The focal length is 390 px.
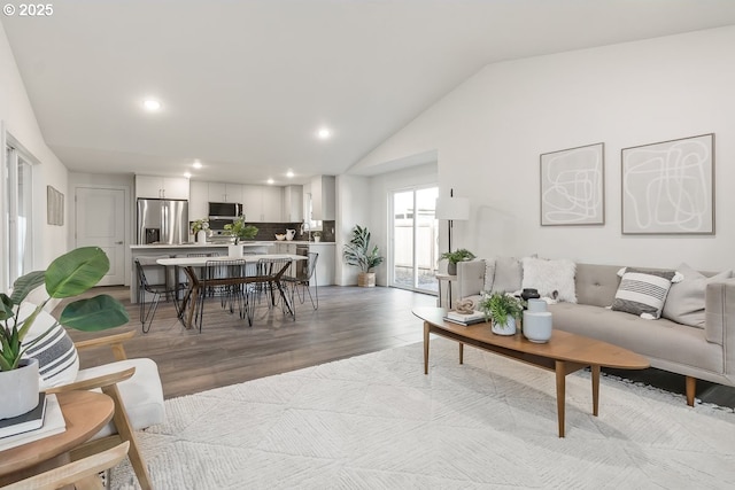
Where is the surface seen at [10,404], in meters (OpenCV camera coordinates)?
(-1.06, 0.47, 1.14)

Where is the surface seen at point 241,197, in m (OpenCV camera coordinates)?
(-2.97, -1.11, 9.10)

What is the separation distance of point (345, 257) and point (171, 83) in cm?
444

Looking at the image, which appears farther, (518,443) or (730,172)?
(730,172)

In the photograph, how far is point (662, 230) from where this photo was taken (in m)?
3.37

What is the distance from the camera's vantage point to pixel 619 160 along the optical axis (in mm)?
3664

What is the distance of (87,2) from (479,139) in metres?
4.24

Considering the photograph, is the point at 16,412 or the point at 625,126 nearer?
the point at 16,412

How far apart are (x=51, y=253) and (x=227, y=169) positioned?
300 centimetres

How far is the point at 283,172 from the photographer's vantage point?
7.69 metres

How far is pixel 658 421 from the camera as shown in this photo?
2227mm

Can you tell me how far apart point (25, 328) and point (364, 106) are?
484 centimetres

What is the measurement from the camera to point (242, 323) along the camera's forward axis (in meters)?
4.61

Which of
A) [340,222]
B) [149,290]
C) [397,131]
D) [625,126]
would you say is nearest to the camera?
[625,126]

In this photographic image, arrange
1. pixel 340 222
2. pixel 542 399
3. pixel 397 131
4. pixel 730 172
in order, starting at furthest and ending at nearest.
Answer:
pixel 340 222 > pixel 397 131 > pixel 730 172 > pixel 542 399

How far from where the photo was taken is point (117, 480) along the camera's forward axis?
5.63 feet

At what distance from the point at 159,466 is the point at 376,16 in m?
3.93

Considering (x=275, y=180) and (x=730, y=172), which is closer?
(x=730, y=172)

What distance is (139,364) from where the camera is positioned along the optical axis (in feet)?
6.68

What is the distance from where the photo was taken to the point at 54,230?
5.97 metres

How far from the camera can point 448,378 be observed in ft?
9.46

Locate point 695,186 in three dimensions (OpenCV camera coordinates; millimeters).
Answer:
(2723, -486, 3201)

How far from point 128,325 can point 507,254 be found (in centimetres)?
457
